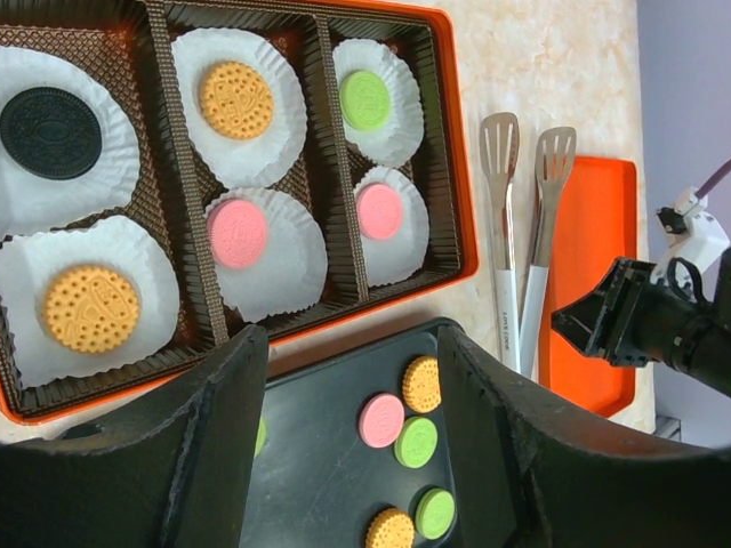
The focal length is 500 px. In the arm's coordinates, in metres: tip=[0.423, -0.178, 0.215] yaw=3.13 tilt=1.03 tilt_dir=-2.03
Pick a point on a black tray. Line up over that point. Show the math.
Black tray: at (327, 480)
Spot straight below the gripper: (172, 309)
Error right in the image ~ 0.126 m
Error up in the image ~ -0.138 m
Image right, in the arm's axes = (cos(yaw), sin(yaw)) = (cos(3.13), sin(3.13)) = (-1.000, 0.012)
Image up, in the arm's axes = (-sin(yaw), cos(yaw)) = (-0.012, -1.000)
Move = error right * image right + error up * image up = 0.126 * (-1.000, 0.012) + (-0.138) * (-0.012, -1.000) = (-0.124, 0.140) m
Goal = tip + move = (0.423, -0.178) + (-0.124, 0.140) = (0.299, -0.038) m
Length of the move = sqrt((-0.124)**2 + 0.140**2) = 0.187 m
Lined up before the move (within 0.02 m)? 0.187 >= 0.02, so no
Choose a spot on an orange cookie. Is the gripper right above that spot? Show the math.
Orange cookie: at (91, 305)
Spot straight below the gripper: (172, 309)
Error right in the image ~ -0.044 m
Error up in the image ~ 0.003 m
Image right, in the arm's axes = (cos(yaw), sin(yaw)) = (cos(3.13), sin(3.13)) = (-1.000, 0.012)
Image up, in the arm's axes = (-sin(yaw), cos(yaw)) = (-0.012, -1.000)
Move = error right * image right + error up * image up = -0.044 * (-1.000, 0.012) + 0.003 * (-0.012, -1.000) = (0.044, -0.004) m
Goal = tip + move = (0.423, -0.178) + (0.044, -0.004) = (0.467, -0.182) m
Length of the move = sqrt(0.044**2 + (-0.004)**2) = 0.044 m
Lined up (within 0.02 m)? 0.044 >= 0.02, so no
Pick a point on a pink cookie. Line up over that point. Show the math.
Pink cookie: at (237, 219)
Spot straight below the gripper: (172, 309)
Error right in the image ~ 0.037 m
Error up in the image ~ 0.056 m
Image right, in the arm's axes = (cos(yaw), sin(yaw)) = (cos(3.13), sin(3.13)) = (-1.000, 0.012)
Image up, in the arm's axes = (-sin(yaw), cos(yaw)) = (-0.012, -1.000)
Move = error right * image right + error up * image up = 0.037 * (-1.000, 0.012) + 0.056 * (-0.012, -1.000) = (-0.038, -0.056) m
Goal = tip + move = (0.423, -0.178) + (-0.038, -0.056) = (0.385, -0.234) m
Length of the move = sqrt((-0.038)**2 + (-0.056)**2) = 0.068 m
Lined up before the move (within 0.02 m)? 0.068 >= 0.02, so no
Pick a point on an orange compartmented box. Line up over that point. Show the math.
Orange compartmented box: at (112, 37)
Spot straight below the gripper: (172, 309)
Error right in the image ~ -0.037 m
Error up in the image ~ 0.154 m
Image right, in the arm's axes = (cos(yaw), sin(yaw)) = (cos(3.13), sin(3.13)) = (-1.000, 0.012)
Image up, in the arm's axes = (-sin(yaw), cos(yaw)) = (-0.012, -1.000)
Move = error right * image right + error up * image up = -0.037 * (-1.000, 0.012) + 0.154 * (-0.012, -1.000) = (0.035, -0.154) m
Goal = tip + move = (0.423, -0.178) + (0.035, -0.154) = (0.458, -0.332) m
Length of the move = sqrt(0.035**2 + (-0.154)**2) = 0.158 m
Lined up before the move (within 0.02 m)? 0.158 >= 0.02, so no
